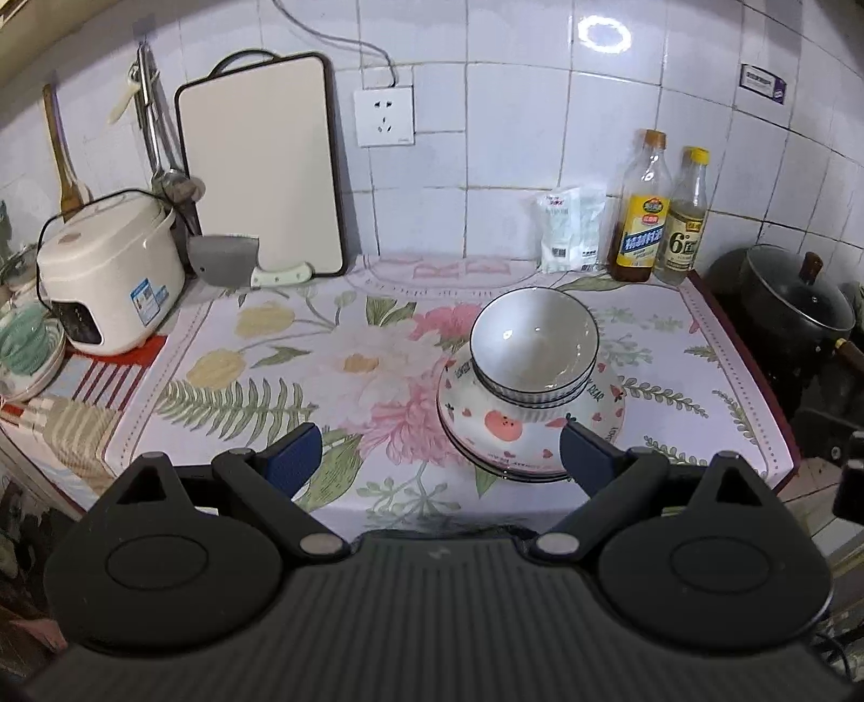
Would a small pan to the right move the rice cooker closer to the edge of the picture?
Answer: yes
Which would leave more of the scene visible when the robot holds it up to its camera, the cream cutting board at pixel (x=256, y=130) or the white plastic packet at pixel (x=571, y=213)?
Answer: the white plastic packet
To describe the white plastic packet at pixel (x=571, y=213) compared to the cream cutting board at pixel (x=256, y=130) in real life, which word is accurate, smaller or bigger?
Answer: smaller
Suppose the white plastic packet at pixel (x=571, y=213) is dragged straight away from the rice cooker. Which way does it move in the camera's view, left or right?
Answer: right
